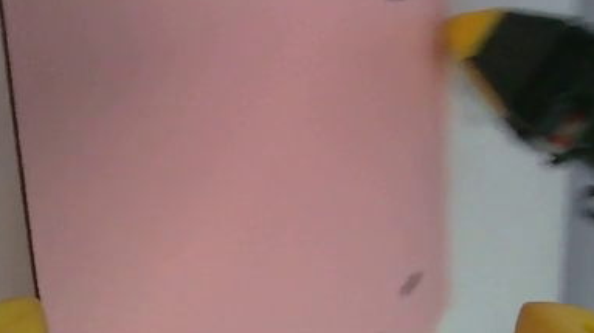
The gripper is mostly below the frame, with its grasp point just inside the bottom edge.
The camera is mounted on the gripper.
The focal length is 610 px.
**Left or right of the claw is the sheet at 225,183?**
left

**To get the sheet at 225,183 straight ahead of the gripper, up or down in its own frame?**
down

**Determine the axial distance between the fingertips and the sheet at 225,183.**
0.122 metres

